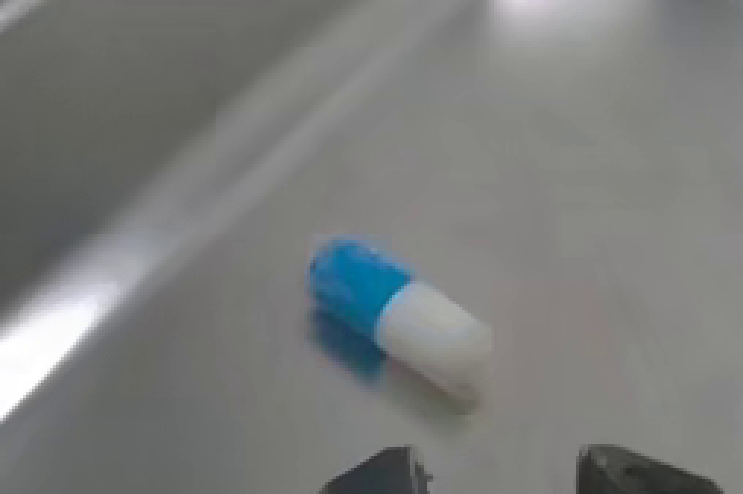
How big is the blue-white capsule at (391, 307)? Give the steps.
Actual size ≈ 2.1 cm
Endpoints: (313, 255), (483, 369)
Size in the image = √((483 - 313)² + (369 - 255)²) = 205 px
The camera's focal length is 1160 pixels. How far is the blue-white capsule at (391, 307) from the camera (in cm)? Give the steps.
Distance from the camera = focal length × actual size / size in the image = 1160 × 2.1 / 205 = 11.9 cm
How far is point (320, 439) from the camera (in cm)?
10.9
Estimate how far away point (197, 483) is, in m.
0.105
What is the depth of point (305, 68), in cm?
14.1
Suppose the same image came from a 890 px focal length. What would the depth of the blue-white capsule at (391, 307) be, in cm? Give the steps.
Distance from the camera = focal length × actual size / size in the image = 890 × 2.1 / 205 = 9.1 cm
